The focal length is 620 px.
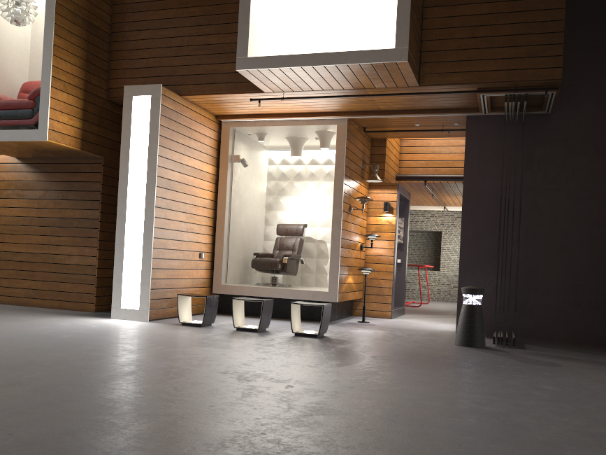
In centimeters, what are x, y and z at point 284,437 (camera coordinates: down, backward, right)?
(102, -297, -9)

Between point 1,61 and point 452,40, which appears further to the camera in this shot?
point 1,61

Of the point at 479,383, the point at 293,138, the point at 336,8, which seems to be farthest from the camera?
the point at 293,138

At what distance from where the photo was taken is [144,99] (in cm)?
819

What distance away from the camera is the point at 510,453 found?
291 cm

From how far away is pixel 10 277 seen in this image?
927cm

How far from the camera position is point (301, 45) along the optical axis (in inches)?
351

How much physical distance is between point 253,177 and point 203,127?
5.45ft

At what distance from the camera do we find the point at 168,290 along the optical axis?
8.41 metres

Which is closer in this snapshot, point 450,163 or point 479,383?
point 479,383

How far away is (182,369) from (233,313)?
2.87m

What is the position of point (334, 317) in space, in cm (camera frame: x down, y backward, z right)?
(139, -952, 49)

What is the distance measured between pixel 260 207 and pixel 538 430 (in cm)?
801

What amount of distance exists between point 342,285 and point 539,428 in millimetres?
5879

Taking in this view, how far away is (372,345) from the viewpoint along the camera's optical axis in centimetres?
675

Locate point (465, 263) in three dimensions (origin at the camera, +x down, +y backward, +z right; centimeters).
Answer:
(50, -860, 225)

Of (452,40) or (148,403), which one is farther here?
(452,40)

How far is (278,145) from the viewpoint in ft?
36.2

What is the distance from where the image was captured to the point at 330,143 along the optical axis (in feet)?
34.8

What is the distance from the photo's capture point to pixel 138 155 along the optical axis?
8.16 m

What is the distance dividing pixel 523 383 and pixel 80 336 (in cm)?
422

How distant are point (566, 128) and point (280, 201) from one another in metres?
4.88

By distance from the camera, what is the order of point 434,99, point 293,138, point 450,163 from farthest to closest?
1. point 450,163
2. point 293,138
3. point 434,99
